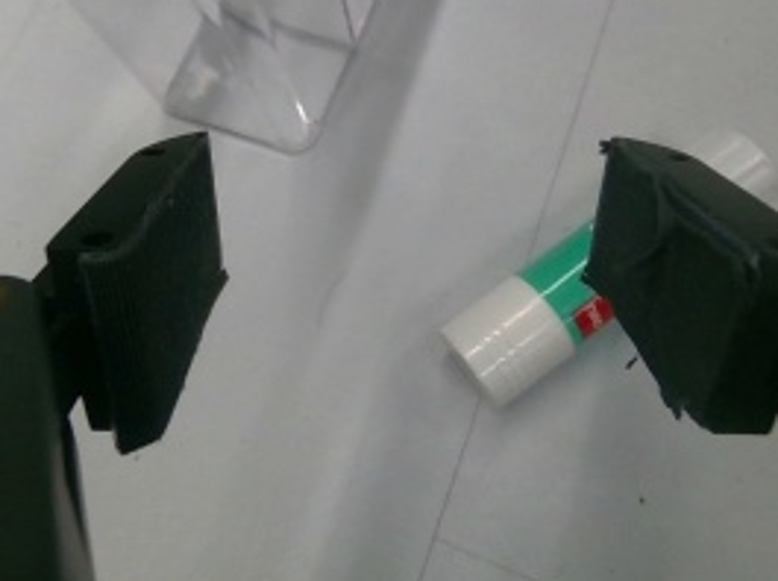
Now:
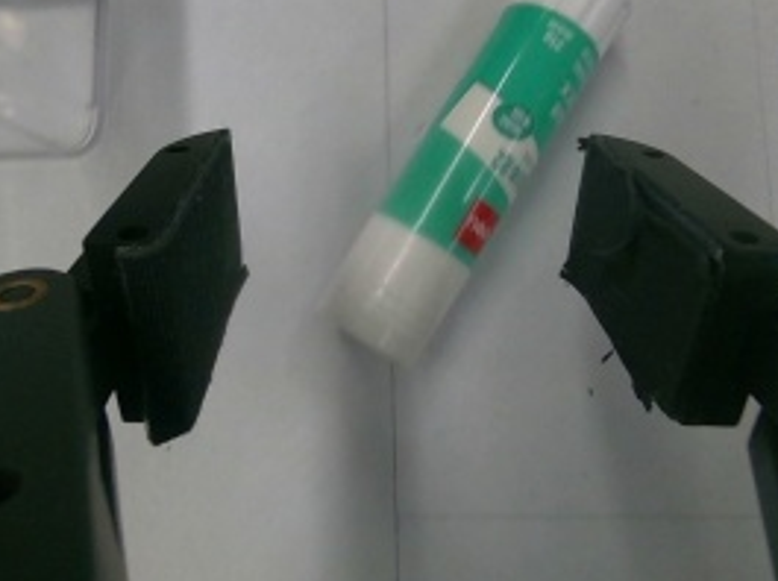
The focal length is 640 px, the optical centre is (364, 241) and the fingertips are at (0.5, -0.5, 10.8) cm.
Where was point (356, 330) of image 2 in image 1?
[466, 356]
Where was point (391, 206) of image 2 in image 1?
[526, 276]
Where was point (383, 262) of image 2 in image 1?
[509, 310]
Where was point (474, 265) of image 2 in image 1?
[580, 345]
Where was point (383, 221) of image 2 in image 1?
[517, 282]
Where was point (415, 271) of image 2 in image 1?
[533, 325]
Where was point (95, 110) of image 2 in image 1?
[319, 127]
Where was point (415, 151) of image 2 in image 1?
[558, 243]
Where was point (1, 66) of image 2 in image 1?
[264, 72]
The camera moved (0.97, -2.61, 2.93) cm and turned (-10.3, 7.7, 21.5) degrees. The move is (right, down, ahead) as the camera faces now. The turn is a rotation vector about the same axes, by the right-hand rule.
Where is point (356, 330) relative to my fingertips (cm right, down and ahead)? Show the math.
Match in image 1: (466, 356)
Lens distortion: small
Corrected for the turn = (466, 356) rotated by (10.3, -7.7, -21.5) degrees = (393, 213)
Parallax in y = 213 - 330 = -117 px
Pixels from centre = 213 - 241 = -28 px
Depth = (focal length * move down - pixels from centre * move ahead) / parallax = (640 * (-2.61) - (-28) * 2.93) / (-117) = (-1670.4 - (-82.04)) / (-117) = -1588.36 / (-117) = 13.6 cm
Right of the camera = (x - centre x) * depth / focal length = (356 - 364) * 13.6 / 640 = -0.2 cm
Down from the camera = (y - centre y) * depth / focal length = (330 - 241) * 13.6 / 640 = 1.9 cm
Offset = (right, down, depth) - fingertips = (-0.2, 1.9, 13.6) - (0.5, -0.5, 10.8) = (-0.7, 2.4, 2.8) cm
Between the fingers? no
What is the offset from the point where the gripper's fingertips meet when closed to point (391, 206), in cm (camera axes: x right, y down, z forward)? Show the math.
Match in image 1: (526, 276)
Lens distortion: small
Corrected for the turn = (526, 276) rotated by (10.3, -7.7, -21.5) degrees = (420, 118)
Parallax in y = 118 - 206 = -88 px
Pixels from centre = 118 - 241 = -123 px
Depth = (focal length * move down - pixels from centre * move ahead) / parallax = (640 * (-2.61) - (-123) * 2.93) / (-88) = (-1670.4 - (-360.39)) / (-88) = -1310.01 / (-88) = 14.9 cm
Right of the camera = (x - centre x) * depth / focal length = (391 - 364) * 14.9 / 640 = 0.6 cm
Down from the camera = (y - centre y) * depth / focal length = (206 - 241) * 14.9 / 640 = -0.8 cm
Offset = (right, down, depth) - fingertips = (0.6, -0.8, 14.9) - (0.5, -0.5, 10.8) = (0.1, -0.3, 4.1) cm
Between the fingers? no
